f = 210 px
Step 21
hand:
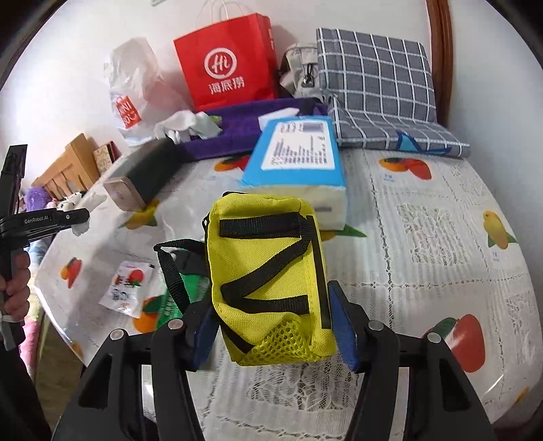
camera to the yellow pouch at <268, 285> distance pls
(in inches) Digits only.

4.4

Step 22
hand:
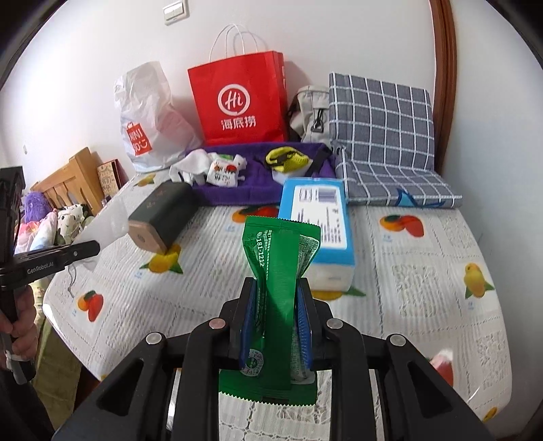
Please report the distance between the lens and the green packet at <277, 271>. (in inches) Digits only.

4.6

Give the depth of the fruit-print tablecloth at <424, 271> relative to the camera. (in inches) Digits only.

9.2

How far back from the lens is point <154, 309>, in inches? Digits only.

9.1

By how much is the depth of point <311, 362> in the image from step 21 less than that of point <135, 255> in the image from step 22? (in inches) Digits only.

7.4

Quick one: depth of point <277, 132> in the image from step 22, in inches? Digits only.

19.4

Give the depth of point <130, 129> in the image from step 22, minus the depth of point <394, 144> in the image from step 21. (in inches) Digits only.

6.1

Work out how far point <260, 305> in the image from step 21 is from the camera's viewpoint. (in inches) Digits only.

4.1

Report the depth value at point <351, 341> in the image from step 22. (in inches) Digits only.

2.6

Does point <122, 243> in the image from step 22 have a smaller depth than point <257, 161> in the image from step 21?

nope

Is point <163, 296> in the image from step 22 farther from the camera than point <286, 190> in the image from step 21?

yep

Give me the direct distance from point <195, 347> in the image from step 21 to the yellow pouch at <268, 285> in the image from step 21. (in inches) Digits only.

2.1

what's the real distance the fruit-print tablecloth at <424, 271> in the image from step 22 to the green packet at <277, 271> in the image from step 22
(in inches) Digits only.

9.4

